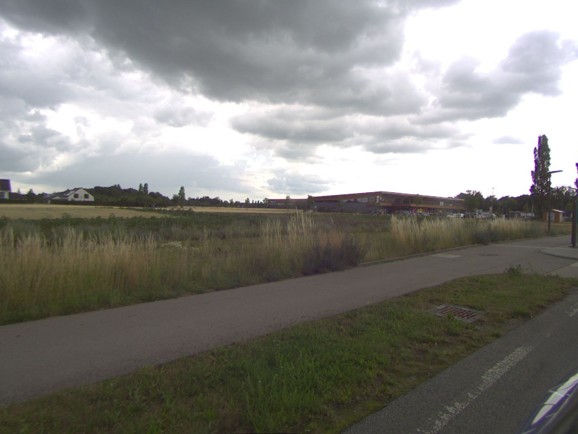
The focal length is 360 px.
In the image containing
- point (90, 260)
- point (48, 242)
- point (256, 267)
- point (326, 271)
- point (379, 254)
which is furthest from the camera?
point (48, 242)

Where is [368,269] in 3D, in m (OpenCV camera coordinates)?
(2.11, 1.35, 9.69)

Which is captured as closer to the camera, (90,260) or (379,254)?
(90,260)

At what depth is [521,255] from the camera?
12.3 metres

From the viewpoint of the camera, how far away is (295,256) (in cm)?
998

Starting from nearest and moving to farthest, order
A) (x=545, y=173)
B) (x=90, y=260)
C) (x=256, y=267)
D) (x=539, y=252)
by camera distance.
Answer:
(x=90, y=260) < (x=256, y=267) < (x=539, y=252) < (x=545, y=173)

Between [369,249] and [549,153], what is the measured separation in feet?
269

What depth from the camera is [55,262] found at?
587 centimetres

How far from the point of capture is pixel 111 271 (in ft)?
21.6

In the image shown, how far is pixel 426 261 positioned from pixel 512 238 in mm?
10783

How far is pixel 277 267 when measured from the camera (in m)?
9.06

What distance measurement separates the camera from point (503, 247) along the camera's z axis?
14.8m

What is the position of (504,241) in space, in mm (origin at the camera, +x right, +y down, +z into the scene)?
(10474, 1135, 18003)

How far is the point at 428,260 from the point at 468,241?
6.38 m

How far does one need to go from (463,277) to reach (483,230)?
10406 mm

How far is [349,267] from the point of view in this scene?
10148 mm

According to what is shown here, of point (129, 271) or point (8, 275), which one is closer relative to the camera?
point (8, 275)

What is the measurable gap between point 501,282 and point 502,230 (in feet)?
44.6

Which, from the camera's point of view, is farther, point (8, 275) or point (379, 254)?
point (379, 254)

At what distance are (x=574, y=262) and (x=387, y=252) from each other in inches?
208

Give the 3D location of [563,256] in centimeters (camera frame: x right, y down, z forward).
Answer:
(893, 125, 1218)

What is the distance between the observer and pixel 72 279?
6.34 metres

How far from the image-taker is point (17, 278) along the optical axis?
5240 millimetres
